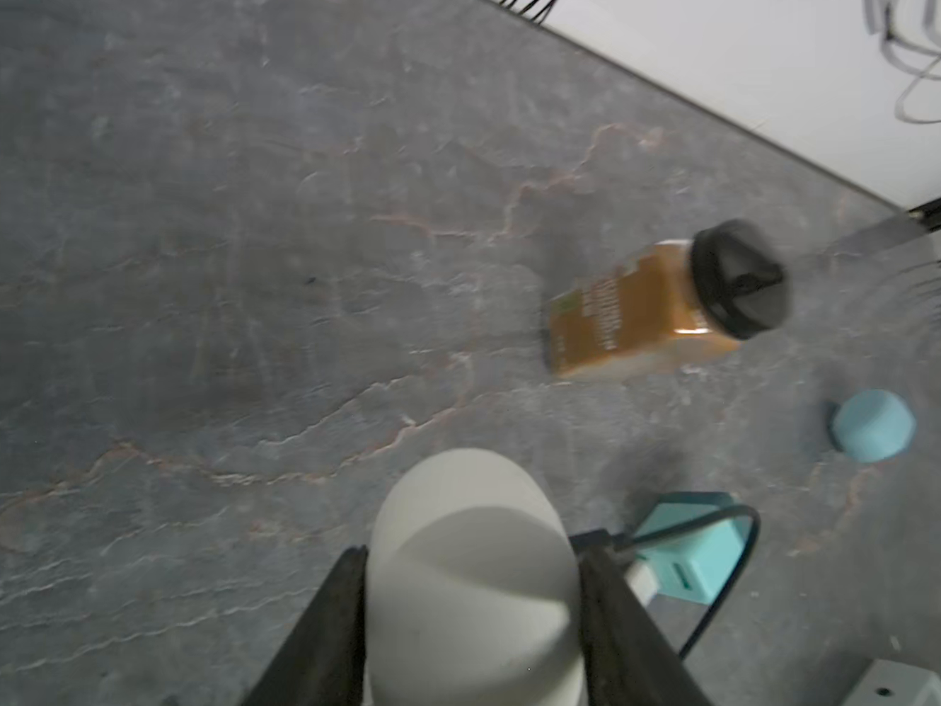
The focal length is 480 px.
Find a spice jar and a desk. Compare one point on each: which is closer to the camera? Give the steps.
Spice jar: at (627, 312), depth ~ 20.6 cm
Desk: at (91, 233), depth ~ 17.3 cm
Depths: 17.3 < 20.6
Closer to the camera: desk
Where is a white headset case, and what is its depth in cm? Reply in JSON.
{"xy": [473, 585], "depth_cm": 8.0}
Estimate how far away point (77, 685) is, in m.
0.14
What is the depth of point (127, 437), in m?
0.16
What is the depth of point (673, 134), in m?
0.39
